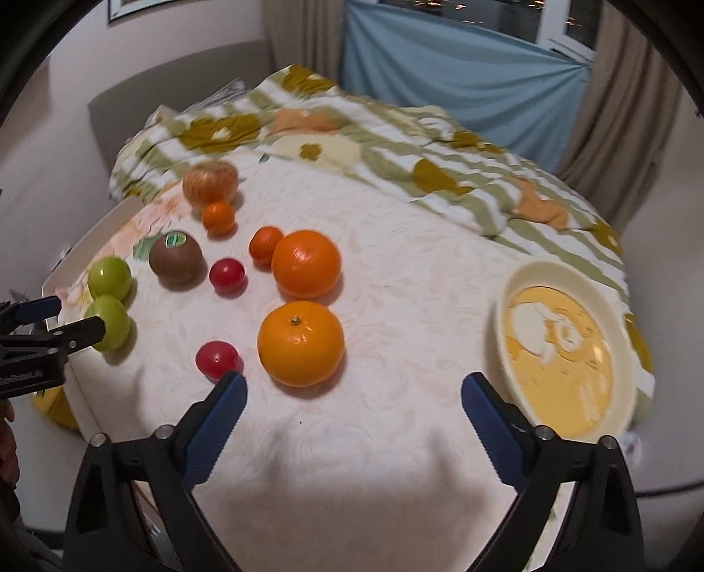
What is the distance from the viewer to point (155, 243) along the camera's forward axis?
0.207 meters

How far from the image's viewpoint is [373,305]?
0.227 m

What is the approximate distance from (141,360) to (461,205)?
60.1cm

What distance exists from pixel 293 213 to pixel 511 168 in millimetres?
888

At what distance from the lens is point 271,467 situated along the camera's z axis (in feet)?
0.493

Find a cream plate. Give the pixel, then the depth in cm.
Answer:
(567, 351), 20.0 cm

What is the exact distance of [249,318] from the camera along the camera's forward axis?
0.214m

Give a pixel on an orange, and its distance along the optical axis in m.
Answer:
[302,343], 0.157 m

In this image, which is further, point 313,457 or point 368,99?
point 368,99

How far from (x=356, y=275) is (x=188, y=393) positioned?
17.6cm

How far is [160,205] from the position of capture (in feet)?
0.986

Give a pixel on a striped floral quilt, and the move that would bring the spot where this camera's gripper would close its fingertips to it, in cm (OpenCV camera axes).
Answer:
[352,132], offset (-0.1, -60.4, 65.7)

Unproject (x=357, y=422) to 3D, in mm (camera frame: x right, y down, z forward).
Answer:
(3, 83, 173)

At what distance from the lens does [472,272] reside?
0.254 m

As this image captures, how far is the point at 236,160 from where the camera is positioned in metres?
0.366

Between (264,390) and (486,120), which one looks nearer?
(264,390)

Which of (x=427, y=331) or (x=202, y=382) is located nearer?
(x=202, y=382)

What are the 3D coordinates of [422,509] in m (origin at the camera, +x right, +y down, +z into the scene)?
(0.047, 0.140, 0.137)

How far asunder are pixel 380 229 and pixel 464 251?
0.095 metres

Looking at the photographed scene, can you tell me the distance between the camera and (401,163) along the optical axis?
2.163 ft
